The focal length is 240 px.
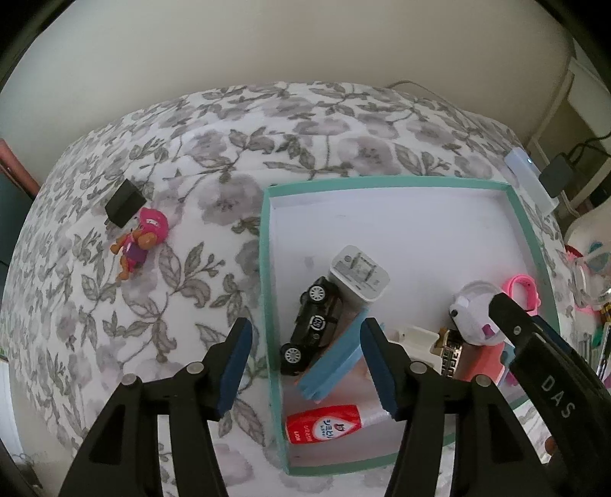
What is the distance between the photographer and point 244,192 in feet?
0.75

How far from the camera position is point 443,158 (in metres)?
0.24

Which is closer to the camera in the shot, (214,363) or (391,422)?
(214,363)

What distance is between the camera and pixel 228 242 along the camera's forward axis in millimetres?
214

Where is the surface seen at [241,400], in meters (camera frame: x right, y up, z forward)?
(-0.051, -0.111, 0.161)

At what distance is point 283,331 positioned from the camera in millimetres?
178

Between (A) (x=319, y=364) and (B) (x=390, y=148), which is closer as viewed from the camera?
(A) (x=319, y=364)

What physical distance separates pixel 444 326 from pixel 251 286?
170mm

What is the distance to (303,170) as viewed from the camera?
232 millimetres

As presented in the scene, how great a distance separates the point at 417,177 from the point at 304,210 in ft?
0.38

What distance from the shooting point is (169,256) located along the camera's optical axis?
0.696ft

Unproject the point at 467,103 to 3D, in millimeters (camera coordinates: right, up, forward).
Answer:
(330, 322, 305)

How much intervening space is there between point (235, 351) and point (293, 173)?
0.625 feet

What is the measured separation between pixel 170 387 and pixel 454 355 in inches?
7.34

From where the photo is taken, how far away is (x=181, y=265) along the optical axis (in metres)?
0.21

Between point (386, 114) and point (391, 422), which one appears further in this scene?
point (386, 114)

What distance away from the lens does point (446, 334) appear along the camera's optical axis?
154 mm
